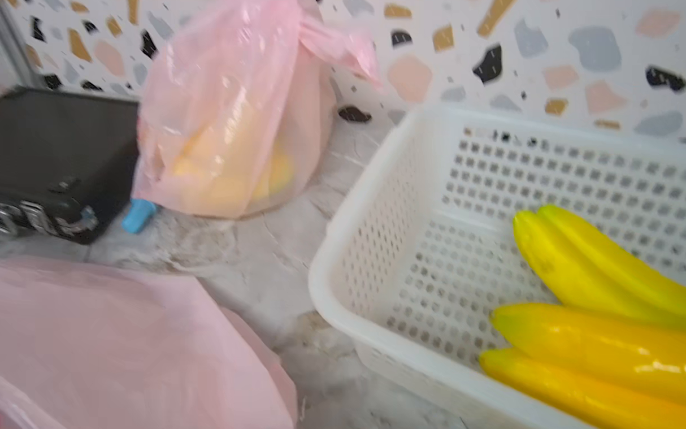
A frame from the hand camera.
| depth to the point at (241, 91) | 0.342 meters |
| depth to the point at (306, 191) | 0.461 meters |
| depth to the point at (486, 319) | 0.349 meters |
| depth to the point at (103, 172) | 0.383 meters |
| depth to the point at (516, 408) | 0.198 meters |
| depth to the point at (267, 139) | 0.368 meters |
